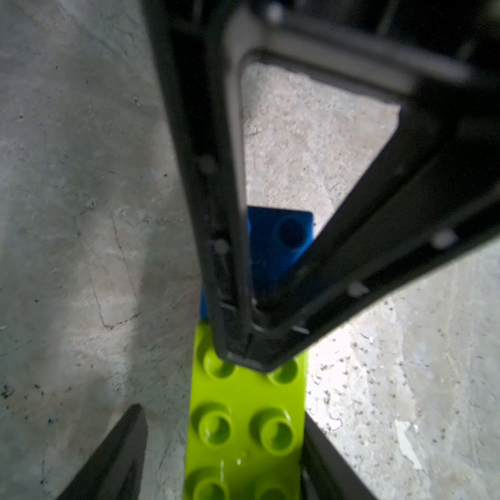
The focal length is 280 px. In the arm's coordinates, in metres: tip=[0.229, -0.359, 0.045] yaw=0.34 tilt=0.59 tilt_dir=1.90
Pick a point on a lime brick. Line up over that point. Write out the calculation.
Lime brick: pixel (242, 436)
Going straight down, the gripper lands at: (215, 413)
Offset right in the picture ≈ 0.007 m
Offset up in the picture ≈ 0.002 m
Picture right, in the arm's axes = (cos(yaw), sin(yaw)) = (cos(0.34), sin(0.34)) = (0.943, 0.333)
Picture up, in the arm's axes = (-sin(yaw), cos(yaw)) = (-0.333, 0.943)
Move = offset right × picture right + offset up × picture up = 0.007 × (0.943, 0.333) + 0.002 × (-0.333, 0.943) = (0.006, 0.004) m
Target = tip + move = (0.229, -0.359) + (0.006, 0.004) = (0.235, -0.355) m
Length of the move = √(0.006² + 0.004²) = 0.007 m
Lined up before the move (within 0.02 m)? 0.007 < 0.02, so yes
